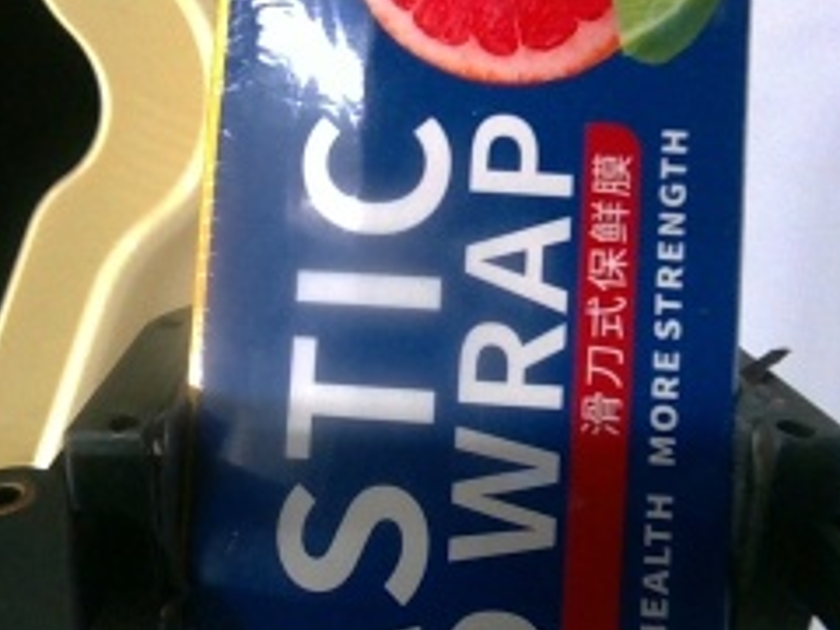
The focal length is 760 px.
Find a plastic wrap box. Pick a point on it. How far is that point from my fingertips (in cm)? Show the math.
Where the fingertips would meet: pixel (405, 369), depth ≈ 11.2 cm
Plastic wrap box: pixel (481, 341), depth ≈ 7.8 cm
Ahead = object depth - fingertip depth = 7.8 - 11.2 = -3.4 cm
Right of the fingertips ≈ 0.5 cm
Down from the fingertips ≈ -0.5 cm
Straight-line distance = √(ahead² + right² + down²) = √((-3.4)² + 0.5² + (-0.5)²) = 3.5 cm
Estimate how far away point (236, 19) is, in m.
0.082
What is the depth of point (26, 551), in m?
0.064
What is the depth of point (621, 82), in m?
0.078
